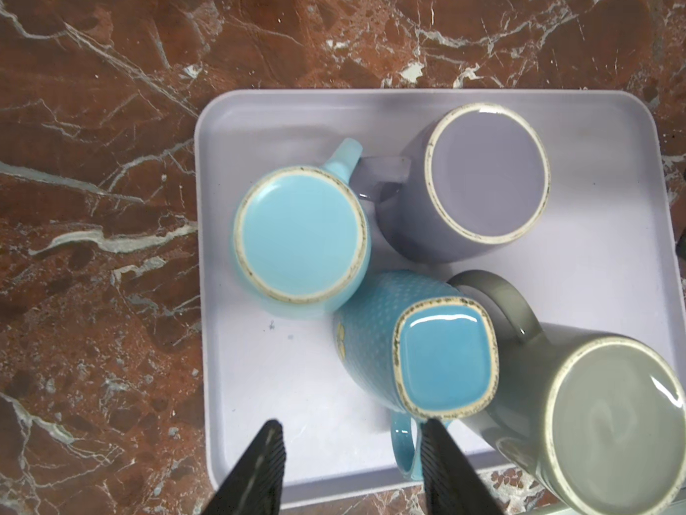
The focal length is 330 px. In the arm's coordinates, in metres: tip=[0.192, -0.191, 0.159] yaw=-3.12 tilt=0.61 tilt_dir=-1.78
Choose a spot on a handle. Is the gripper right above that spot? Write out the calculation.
Handle: pixel (480, 280)
Where the gripper would land: (315, 352)
Offset right in the image ≈ 0.091 m
Offset up in the image ≈ 0.046 m
Image right, in the arm's axes = (cos(yaw), sin(yaw)) = (cos(-3.12), sin(-3.12)) = (-1.000, -0.022)
Image up, in the arm's axes = (-sin(yaw), cos(yaw)) = (0.022, -1.000)
Move = offset right * image right + offset up * image up = 0.091 * (-1.000, -0.022) + 0.046 * (0.022, -1.000) = (-0.090, -0.048) m
Target = tip + move = (0.192, -0.191) + (-0.090, -0.048) = (0.102, -0.239) m
Distance to move = sqrt((-0.090)^2 + (-0.048)^2) = 0.102 m
Lined up (within 0.02 m)? 0.102 >= 0.02, so no
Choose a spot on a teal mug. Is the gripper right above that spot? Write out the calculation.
Teal mug: pixel (299, 229)
Where the gripper would land: (315, 352)
Offset right in the image ≈ -0.015 m
Offset up in the image ≈ 0.065 m
Image right, in the arm's axes = (cos(yaw), sin(yaw)) = (cos(-3.12), sin(-3.12)) = (-1.000, -0.022)
Image up, in the arm's axes = (-sin(yaw), cos(yaw)) = (0.022, -1.000)
Move = offset right * image right + offset up * image up = -0.015 * (-1.000, -0.022) + 0.065 * (0.022, -1.000) = (0.016, -0.065) m
Target = tip + move = (0.192, -0.191) + (0.016, -0.065) = (0.208, -0.256) m
Distance to move = sqrt(0.016^2 + (-0.065)^2) = 0.067 m
Lined up (within 0.02 m)? 0.067 >= 0.02, so no
